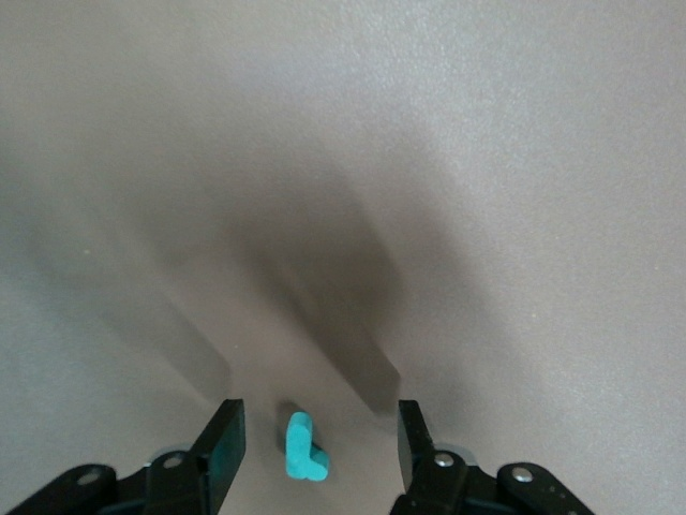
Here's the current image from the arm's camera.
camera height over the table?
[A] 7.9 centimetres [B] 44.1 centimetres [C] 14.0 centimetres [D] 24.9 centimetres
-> [C]
